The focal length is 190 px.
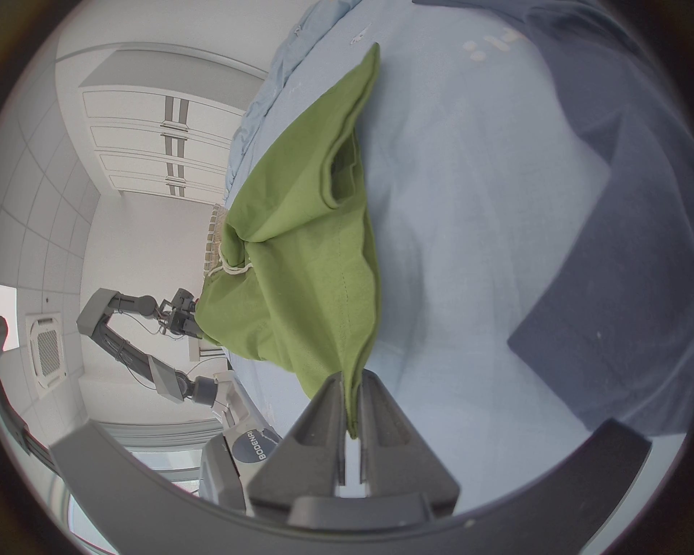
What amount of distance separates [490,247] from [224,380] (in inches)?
24.87

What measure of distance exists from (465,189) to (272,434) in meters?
0.377

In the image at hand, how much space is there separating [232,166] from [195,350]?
113.95 inches

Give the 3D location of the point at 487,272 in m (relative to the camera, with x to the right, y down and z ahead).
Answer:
(0.057, -0.002, 0.065)

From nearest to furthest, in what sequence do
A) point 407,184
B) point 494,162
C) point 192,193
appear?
point 494,162, point 407,184, point 192,193

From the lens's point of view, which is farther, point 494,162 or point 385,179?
point 385,179

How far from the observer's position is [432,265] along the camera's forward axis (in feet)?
0.274

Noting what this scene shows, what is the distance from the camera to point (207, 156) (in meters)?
1.246

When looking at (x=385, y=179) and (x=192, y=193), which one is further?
(x=192, y=193)

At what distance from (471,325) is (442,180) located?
69 mm

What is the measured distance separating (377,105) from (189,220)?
2.949 metres

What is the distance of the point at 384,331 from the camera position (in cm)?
10.1

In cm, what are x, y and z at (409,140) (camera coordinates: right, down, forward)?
(3.8, -8.3, 9.4)

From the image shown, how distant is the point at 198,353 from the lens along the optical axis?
239.4 centimetres

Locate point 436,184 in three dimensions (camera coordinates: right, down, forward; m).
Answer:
(0.045, -0.047, 0.082)

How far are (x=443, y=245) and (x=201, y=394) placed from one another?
61.9cm

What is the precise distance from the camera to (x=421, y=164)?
0.089m

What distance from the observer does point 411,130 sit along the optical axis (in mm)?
93

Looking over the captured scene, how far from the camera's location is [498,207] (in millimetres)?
61

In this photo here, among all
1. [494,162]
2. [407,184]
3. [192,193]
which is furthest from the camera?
[192,193]

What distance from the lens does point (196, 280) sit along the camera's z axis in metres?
2.503

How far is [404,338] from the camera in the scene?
0.299ft

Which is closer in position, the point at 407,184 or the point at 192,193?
the point at 407,184
